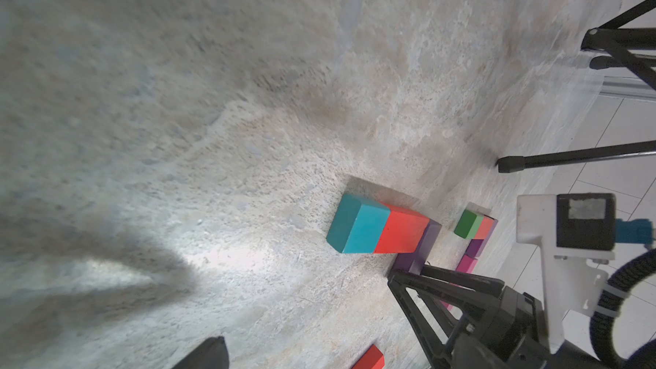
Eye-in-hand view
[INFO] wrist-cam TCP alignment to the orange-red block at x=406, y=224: Right by 4.4 centimeters, then up by 0.2 centimeters.
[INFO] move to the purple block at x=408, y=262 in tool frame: Right by 5.5 centimeters, then down by 4.2 centimeters, then forward by 9.9 centimeters.
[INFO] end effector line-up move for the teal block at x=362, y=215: Right by 1.1 centimeters, then up by 2.4 centimeters.
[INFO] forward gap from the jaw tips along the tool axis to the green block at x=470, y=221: 18.1 centimeters.
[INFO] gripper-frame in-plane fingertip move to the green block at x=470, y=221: Right by 14.7 centimeters, then down by 5.2 centimeters.
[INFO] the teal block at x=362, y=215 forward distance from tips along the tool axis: 5.4 centimeters.
